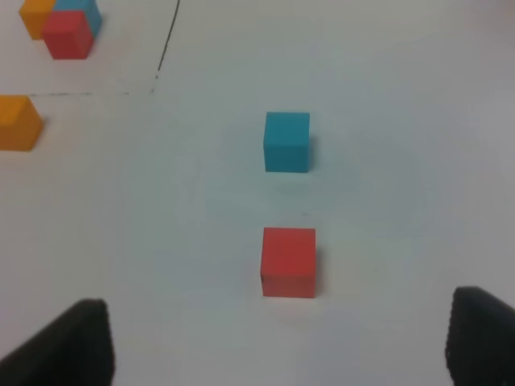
Which side of the loose orange block @ 16,122 needs a block so the red block @ 289,260 can't slide sideways into it, left or right, from the camera's view? right
Were this image turned on its side clockwise, would the loose orange block @ 16,122 be shown below or above the red block @ 289,260? above
